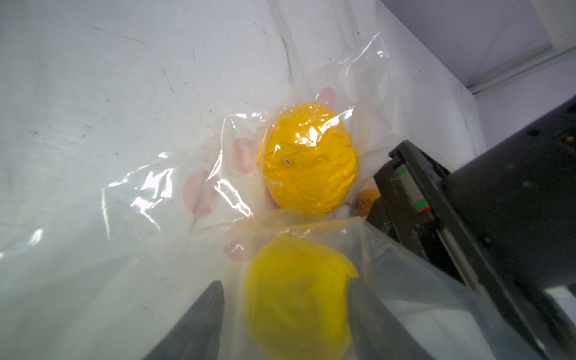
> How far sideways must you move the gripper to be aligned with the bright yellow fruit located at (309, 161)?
Right: 0.6 inches
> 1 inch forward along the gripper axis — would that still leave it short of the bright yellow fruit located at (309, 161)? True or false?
True
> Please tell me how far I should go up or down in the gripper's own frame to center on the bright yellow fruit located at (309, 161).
Up: 1.5 inches
